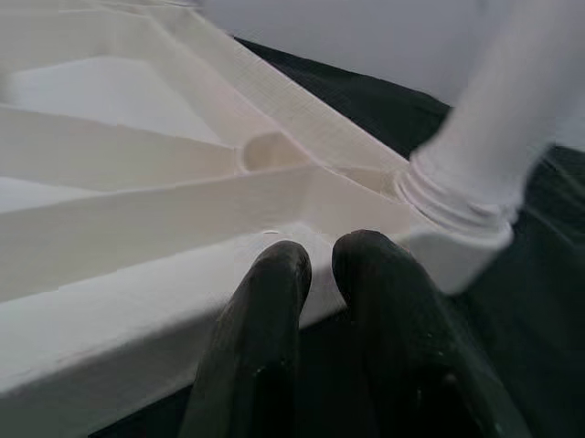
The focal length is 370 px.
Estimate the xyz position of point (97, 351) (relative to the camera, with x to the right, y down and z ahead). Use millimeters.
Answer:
(-46, 33, 88)

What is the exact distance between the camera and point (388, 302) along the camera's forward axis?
0.07m

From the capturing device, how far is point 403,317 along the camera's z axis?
0.203ft

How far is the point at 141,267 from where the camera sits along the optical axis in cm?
13.0

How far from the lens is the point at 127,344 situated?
8.9 centimetres

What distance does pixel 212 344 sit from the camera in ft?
0.24

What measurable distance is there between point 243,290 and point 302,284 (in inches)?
0.48

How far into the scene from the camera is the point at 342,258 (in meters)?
0.10

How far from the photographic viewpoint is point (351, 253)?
0.285 feet

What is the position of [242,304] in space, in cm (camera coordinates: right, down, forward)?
(-0.9, 1.7, 6.8)

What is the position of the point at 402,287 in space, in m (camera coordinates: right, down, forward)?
(0.020, 0.013, 0.067)

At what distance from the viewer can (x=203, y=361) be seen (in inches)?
2.69

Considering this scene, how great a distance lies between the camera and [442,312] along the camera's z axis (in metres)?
0.06

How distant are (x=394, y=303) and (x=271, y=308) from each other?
2.2cm
